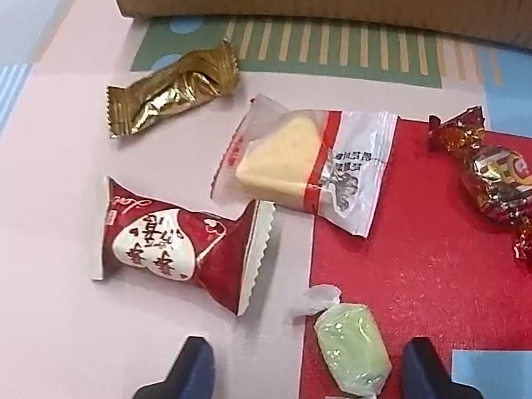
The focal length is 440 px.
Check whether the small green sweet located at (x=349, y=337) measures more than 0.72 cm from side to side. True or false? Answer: True
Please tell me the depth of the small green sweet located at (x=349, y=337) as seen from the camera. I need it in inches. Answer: 4.8 in
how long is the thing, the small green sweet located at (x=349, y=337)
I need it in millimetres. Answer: 29 mm
